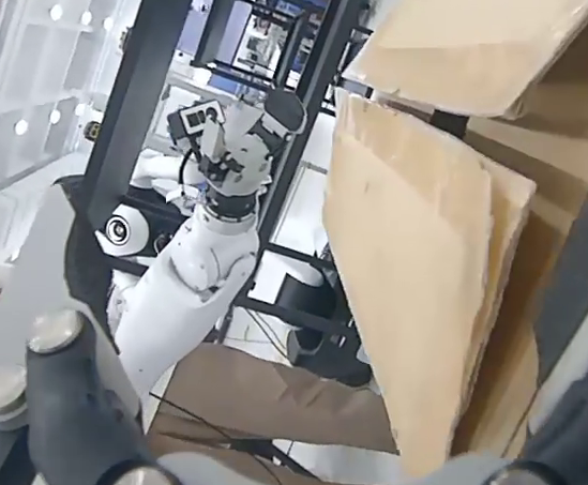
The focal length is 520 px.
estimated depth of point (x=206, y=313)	72.3 cm
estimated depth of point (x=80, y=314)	9.0 cm
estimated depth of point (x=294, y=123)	58.9 cm
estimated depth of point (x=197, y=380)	107.4 cm
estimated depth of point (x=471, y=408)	17.3 cm
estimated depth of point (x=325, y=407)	117.0 cm
